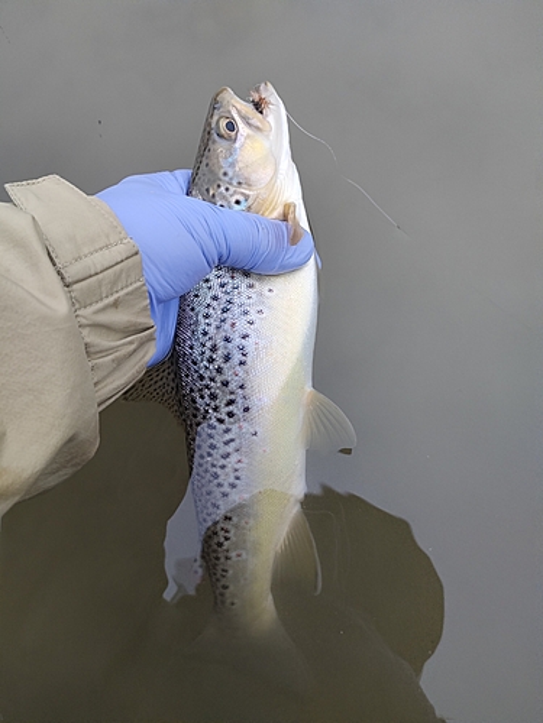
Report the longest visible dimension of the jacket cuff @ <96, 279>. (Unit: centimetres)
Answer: ~11.6 cm
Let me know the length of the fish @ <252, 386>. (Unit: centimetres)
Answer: ~38.2 cm
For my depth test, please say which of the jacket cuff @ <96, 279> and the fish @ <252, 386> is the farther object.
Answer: The fish
